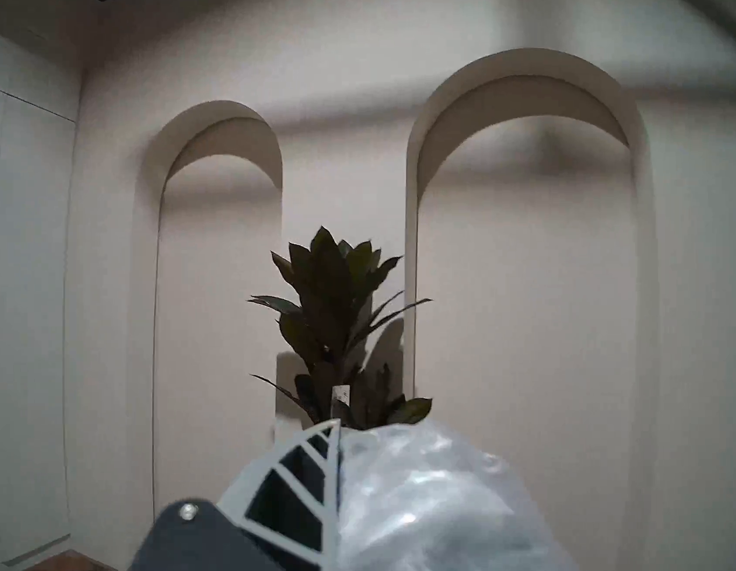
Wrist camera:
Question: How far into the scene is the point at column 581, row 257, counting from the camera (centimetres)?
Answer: 149.0cm

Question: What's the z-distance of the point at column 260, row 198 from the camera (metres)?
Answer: 1.884m

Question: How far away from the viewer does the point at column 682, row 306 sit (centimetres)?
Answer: 122.6cm

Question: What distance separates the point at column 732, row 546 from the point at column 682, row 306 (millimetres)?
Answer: 804mm

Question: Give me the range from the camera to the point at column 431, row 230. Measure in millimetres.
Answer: 1664mm

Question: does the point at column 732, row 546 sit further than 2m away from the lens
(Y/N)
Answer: N

